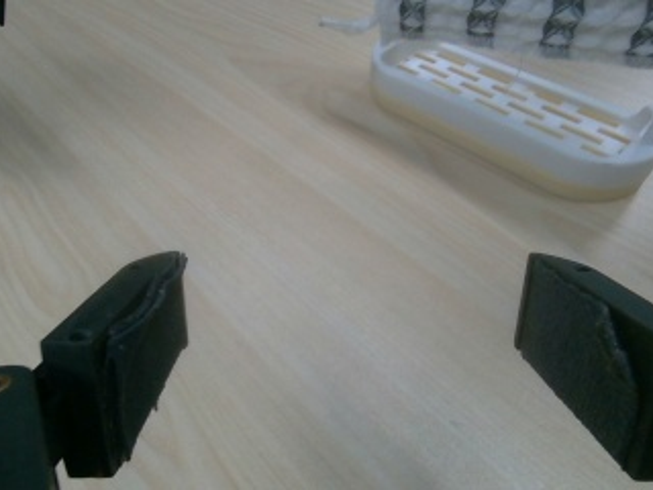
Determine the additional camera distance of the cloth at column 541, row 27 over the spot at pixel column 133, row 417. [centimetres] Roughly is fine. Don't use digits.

thirteen centimetres

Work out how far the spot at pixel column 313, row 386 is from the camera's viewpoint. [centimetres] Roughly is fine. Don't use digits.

seventeen centimetres

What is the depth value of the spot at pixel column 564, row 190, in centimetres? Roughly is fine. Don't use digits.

twenty-two centimetres

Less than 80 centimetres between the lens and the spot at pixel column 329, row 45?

yes

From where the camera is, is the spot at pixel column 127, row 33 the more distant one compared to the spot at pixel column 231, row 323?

yes

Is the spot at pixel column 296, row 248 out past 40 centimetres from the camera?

no

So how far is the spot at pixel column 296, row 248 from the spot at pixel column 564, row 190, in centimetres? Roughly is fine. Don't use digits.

thirteen centimetres

